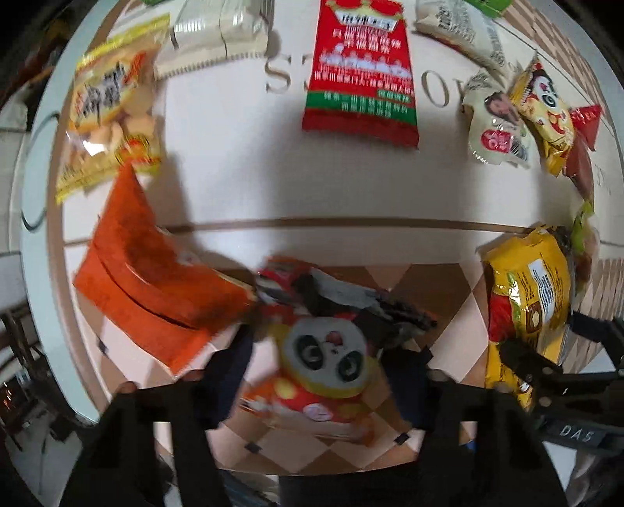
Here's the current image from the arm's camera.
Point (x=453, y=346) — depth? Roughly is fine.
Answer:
Roughly 0.20 meters.
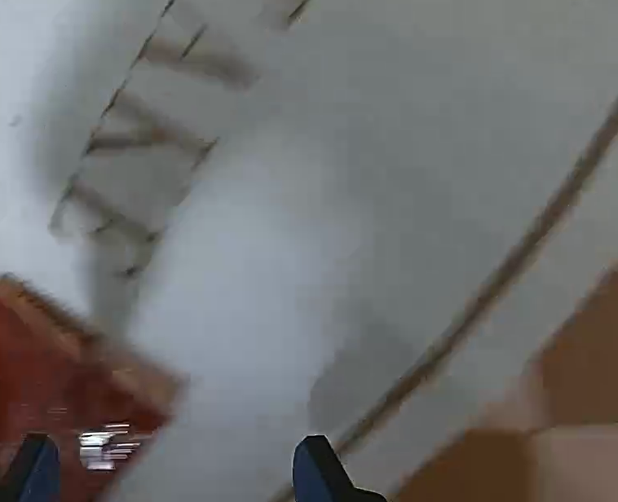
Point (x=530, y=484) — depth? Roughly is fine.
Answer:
Roughly 0.13 meters.
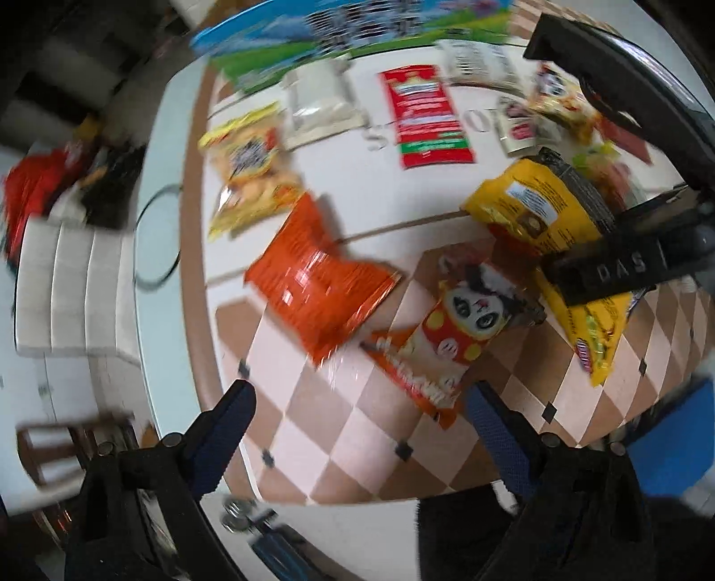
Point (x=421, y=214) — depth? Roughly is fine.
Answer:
Roughly 0.24 meters.
